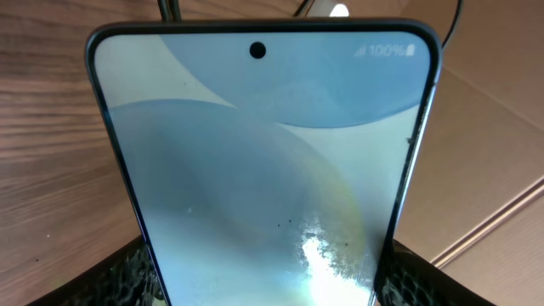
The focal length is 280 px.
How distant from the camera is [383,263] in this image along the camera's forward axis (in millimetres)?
85

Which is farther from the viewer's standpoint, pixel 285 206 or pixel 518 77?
pixel 518 77

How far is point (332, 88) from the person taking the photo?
61 millimetres

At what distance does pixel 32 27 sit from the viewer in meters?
0.12

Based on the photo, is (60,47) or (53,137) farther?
(53,137)

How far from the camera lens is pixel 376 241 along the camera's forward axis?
0.08m

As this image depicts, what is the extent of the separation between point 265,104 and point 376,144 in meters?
0.03

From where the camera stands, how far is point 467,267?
2.124 feet

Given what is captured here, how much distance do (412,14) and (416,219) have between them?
47.2cm

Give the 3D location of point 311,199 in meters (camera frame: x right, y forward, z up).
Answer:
(0.011, 0.075, -0.012)

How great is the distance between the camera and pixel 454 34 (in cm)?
56.2

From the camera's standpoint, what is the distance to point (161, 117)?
6.6cm

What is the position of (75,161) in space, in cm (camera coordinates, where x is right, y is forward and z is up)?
(-13.6, 18.8, -0.6)

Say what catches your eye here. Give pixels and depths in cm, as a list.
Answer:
- phone (263,170): 7.2 cm

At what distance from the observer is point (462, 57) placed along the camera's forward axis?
56.5 centimetres

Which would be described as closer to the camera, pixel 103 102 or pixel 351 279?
pixel 103 102

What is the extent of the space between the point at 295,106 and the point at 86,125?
0.17m

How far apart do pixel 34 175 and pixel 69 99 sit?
0.06m
